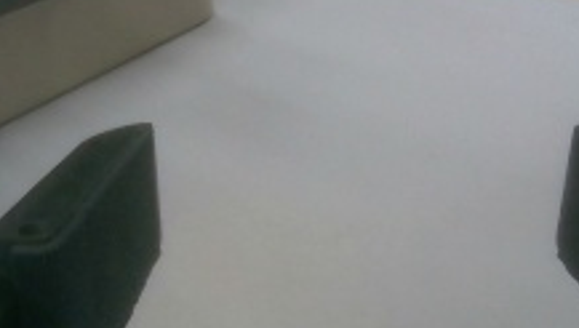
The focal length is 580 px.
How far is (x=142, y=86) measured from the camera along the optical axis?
0.419 metres

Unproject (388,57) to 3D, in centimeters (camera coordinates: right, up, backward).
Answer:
(7.1, 7.6, -40.7)

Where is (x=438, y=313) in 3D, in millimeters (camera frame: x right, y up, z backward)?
(61, -60, -240)

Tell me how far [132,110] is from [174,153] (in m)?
0.066

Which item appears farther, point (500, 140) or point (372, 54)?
point (372, 54)

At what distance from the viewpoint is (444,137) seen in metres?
0.329

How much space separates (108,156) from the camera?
8.6cm

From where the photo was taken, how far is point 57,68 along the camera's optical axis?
1.348ft

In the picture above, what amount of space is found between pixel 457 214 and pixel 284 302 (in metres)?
0.094

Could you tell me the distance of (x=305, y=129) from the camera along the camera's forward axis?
352 millimetres

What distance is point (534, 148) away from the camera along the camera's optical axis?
12.28 inches

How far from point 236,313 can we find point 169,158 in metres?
0.126

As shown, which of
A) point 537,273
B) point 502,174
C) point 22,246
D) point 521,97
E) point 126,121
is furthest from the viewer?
point 126,121

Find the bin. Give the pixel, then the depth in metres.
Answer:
(49,30), 0.395 metres

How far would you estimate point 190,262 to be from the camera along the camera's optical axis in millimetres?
278

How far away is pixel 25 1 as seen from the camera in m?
0.373

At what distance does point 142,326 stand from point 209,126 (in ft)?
0.487

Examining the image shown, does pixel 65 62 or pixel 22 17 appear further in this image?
pixel 65 62
